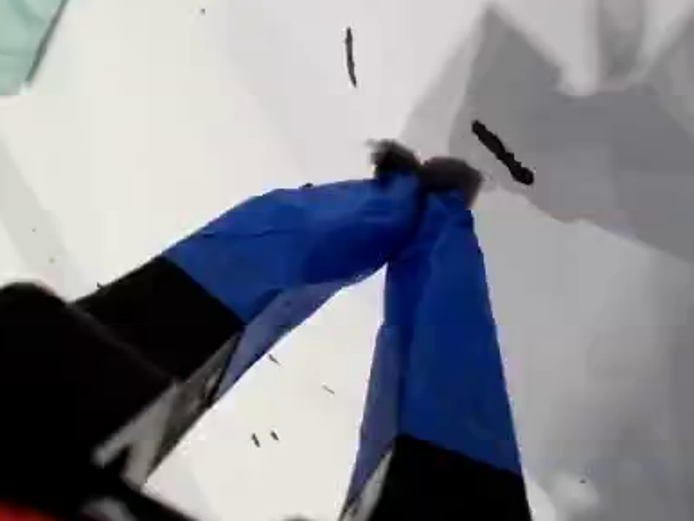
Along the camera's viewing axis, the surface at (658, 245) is 6.1 inches out.
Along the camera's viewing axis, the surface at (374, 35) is 7.5 inches out.
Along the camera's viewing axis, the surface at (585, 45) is 6.1 inches out.
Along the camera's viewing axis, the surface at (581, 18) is 6.1 inches out.
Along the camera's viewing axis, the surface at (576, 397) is 7.0 inches out.
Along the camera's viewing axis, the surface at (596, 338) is 6.7 inches out.
